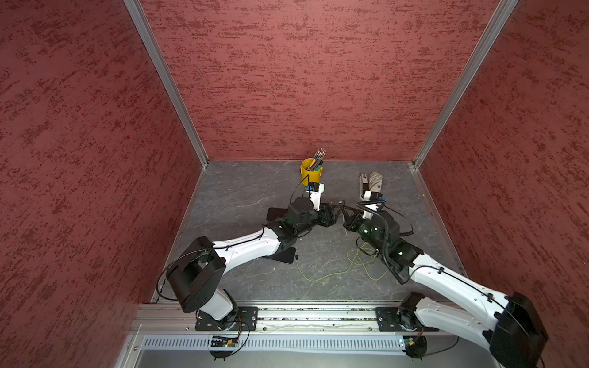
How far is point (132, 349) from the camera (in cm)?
70.3
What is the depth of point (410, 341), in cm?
73.5
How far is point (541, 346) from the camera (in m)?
0.428
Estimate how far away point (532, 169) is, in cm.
65.1
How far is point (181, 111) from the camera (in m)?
0.999
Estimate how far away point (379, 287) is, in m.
0.830
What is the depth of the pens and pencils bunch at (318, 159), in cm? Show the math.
True size: about 11.5 cm
Opposite edges: (313, 170), (323, 148)
Size in the image = sqrt((323 - 313)^2 + (170 - 148)^2) = 24 px
Focal length: about 220 px
Distance = focal length * true size / size in the image = 220 * 11.5 / 24 = 105.4 cm
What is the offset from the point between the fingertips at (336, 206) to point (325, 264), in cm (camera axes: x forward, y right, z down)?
7.9, -3.0, 23.7
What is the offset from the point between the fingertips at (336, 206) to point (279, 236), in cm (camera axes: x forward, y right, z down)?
-19.3, -18.5, 5.9
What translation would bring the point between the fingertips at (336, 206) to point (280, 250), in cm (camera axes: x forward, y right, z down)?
-17.6, -18.4, 10.2
